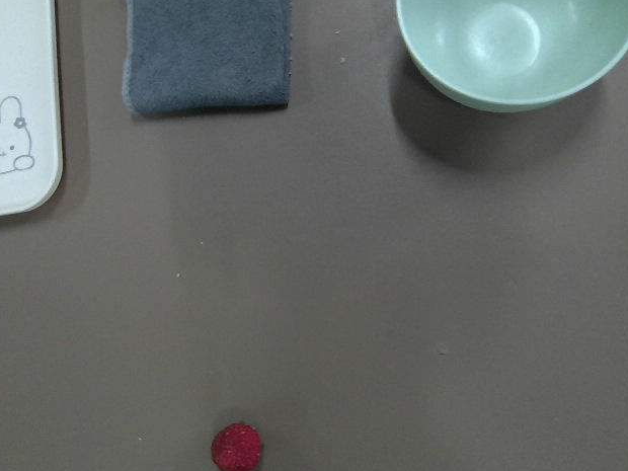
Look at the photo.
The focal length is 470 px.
Distance of the spot at pixel <43, 356> from the lens? Answer in a sentence.
The camera is 34.7 cm from the spot at pixel <43, 356>.

Is the spot at pixel <350, 141> less than 70 cm from the camera? (Y/N)
Y

The spot at pixel <212, 34> from the spot at pixel <350, 141>, distance? Tell me briefly.
Roughly 13.1 cm.

What distance is the spot at pixel <212, 34> from the camera at? Answer in a sentence.
Its depth is about 34.5 cm.

If I'm looking through this camera, how far away is the spot at pixel <203, 223>? Tell me briefly.
Around 33.7 cm.

Estimate how far from the lens the spot at pixel <139, 192> is. Tell me briefly.
Depth: 34.8 cm.

